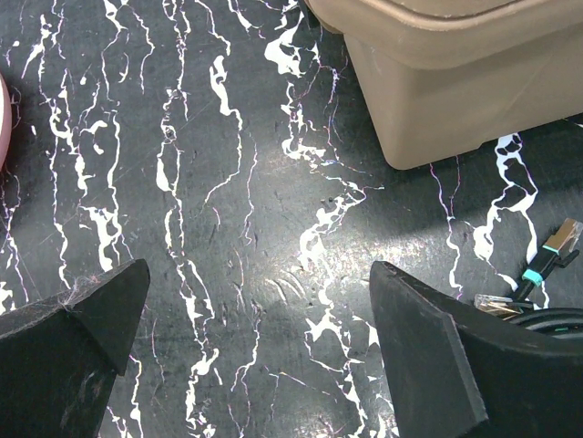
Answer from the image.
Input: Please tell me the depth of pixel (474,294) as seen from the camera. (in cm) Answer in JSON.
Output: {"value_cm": 24.1}
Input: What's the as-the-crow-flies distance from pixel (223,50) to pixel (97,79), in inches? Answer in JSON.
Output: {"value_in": 4.4}
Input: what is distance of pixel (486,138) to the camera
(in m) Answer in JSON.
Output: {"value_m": 0.234}
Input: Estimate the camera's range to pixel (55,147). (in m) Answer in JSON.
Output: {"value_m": 0.319}
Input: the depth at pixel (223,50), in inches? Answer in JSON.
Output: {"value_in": 12.2}
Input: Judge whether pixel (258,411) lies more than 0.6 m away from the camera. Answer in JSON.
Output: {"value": false}
